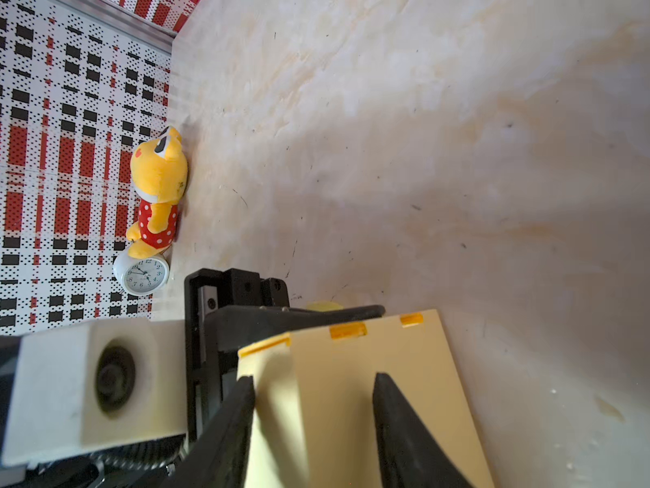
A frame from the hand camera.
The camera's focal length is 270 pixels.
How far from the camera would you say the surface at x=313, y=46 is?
about 24.3 cm
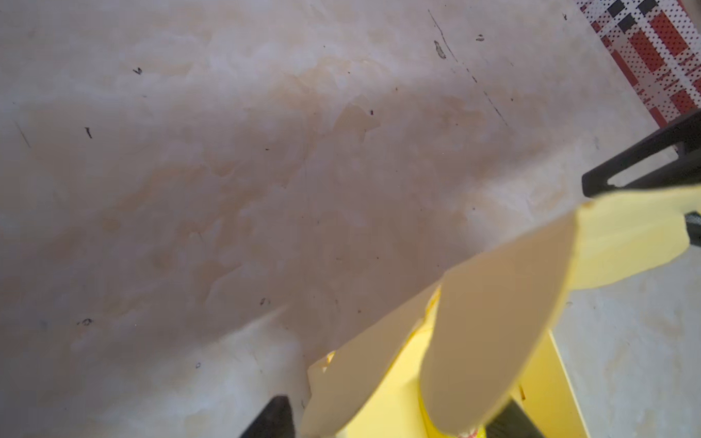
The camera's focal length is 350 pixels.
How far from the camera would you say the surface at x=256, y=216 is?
about 22.2 cm
